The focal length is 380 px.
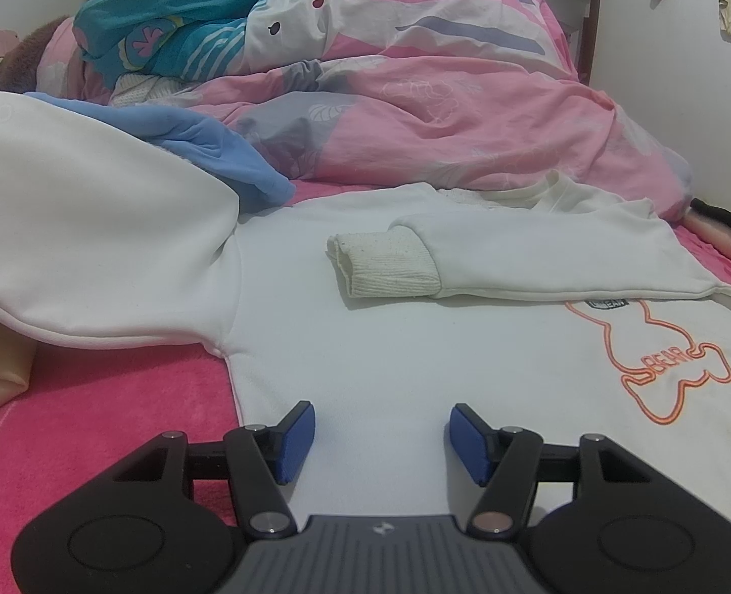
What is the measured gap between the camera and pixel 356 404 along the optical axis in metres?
0.160

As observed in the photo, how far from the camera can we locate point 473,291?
23.3cm

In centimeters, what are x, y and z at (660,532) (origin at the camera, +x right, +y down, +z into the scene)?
(5.4, 4.2, 4.2)

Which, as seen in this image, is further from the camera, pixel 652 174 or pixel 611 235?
pixel 652 174

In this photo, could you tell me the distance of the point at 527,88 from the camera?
1.533 feet

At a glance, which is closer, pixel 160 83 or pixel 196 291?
pixel 196 291

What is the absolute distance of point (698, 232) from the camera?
1.665 ft

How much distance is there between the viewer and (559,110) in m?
0.463

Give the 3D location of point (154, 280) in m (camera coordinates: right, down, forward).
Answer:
(-0.132, -0.012, 0.211)

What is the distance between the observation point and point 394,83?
0.482m

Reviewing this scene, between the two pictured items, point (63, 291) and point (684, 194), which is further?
point (684, 194)

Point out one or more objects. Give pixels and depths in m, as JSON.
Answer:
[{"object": "white sweatshirt", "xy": [378, 333], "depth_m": 0.201}, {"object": "pink bed", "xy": [100, 407], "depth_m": 0.144}]

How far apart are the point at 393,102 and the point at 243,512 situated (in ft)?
1.732

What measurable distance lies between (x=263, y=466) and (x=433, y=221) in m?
0.242

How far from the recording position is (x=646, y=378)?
18.0 cm

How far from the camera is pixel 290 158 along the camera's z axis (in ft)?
1.439

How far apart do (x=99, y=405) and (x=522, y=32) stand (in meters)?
0.784

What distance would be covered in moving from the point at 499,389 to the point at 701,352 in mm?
197
